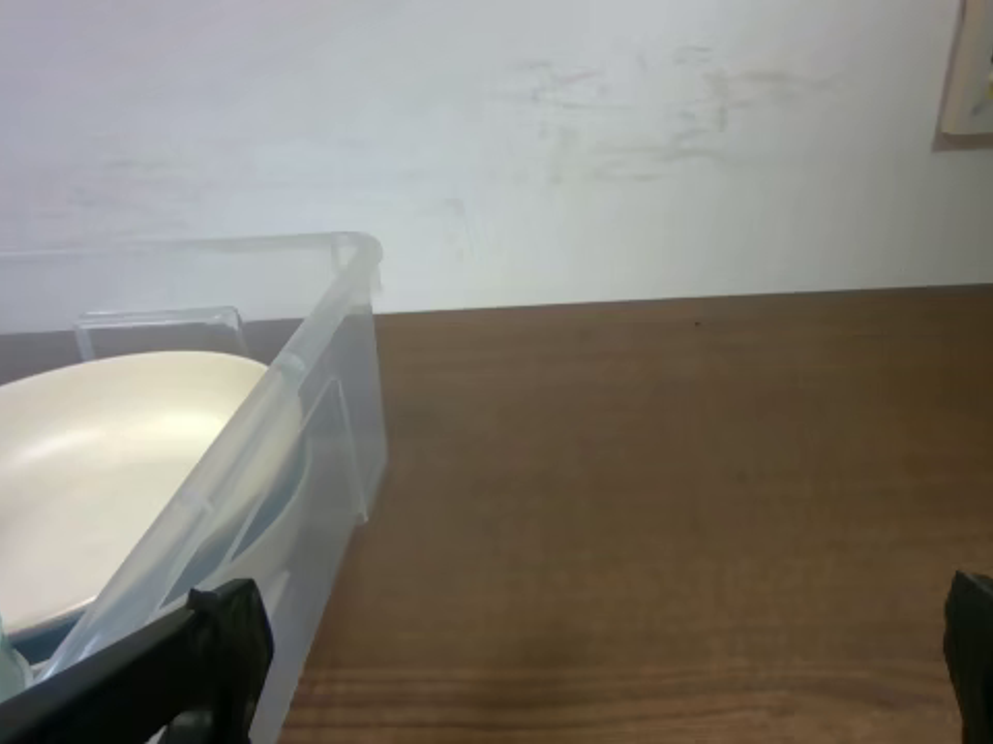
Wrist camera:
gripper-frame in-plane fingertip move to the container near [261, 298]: 20 cm left and 6 cm down.
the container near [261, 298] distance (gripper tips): 37 cm.
